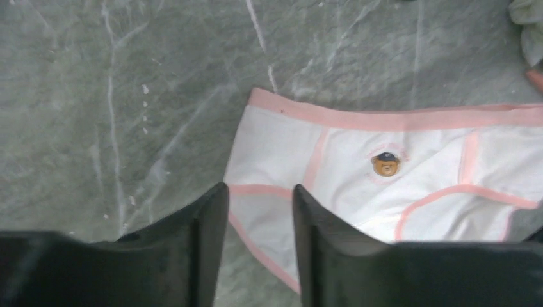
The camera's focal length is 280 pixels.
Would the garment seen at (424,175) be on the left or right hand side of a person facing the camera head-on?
left

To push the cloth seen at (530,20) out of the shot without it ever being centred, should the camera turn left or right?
left

